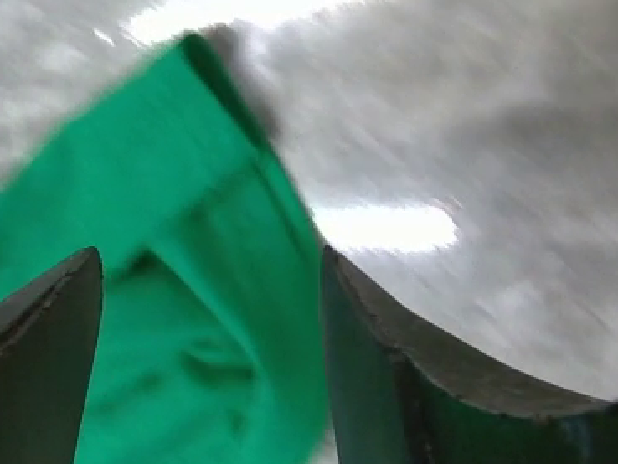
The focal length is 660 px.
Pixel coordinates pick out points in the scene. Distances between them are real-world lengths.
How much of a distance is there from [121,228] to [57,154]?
1.35 inches

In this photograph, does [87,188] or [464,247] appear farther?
[87,188]

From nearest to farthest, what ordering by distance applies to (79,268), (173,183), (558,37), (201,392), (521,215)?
(79,268) < (558,37) < (521,215) < (173,183) < (201,392)

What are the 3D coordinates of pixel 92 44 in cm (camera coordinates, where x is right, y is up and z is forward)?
(-7.6, 6.6, 22.0)

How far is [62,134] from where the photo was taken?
0.712ft

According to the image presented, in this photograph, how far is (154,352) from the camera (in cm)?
24.2

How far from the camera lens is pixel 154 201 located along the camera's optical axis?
0.213 metres

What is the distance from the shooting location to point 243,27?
0.645ft

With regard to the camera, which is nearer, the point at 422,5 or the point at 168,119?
the point at 422,5

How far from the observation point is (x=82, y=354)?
12.7 cm

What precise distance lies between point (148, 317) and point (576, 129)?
0.149m

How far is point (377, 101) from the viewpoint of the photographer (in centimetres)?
19.0

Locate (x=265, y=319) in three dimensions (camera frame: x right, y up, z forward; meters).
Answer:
(-0.014, -0.027, 0.207)

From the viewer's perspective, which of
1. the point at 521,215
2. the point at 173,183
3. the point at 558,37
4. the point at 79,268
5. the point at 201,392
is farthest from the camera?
the point at 201,392

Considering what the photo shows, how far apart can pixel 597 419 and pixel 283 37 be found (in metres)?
0.167

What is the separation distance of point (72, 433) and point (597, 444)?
0.102m

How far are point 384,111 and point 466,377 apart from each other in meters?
0.120

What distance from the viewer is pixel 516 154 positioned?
18.2 centimetres

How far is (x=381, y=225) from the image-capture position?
0.671 feet

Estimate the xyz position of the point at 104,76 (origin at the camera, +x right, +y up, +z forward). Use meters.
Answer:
(-0.072, 0.055, 0.223)

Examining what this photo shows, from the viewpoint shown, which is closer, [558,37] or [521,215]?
[558,37]

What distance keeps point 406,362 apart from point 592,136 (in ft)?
0.366

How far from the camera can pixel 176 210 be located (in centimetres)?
21.0
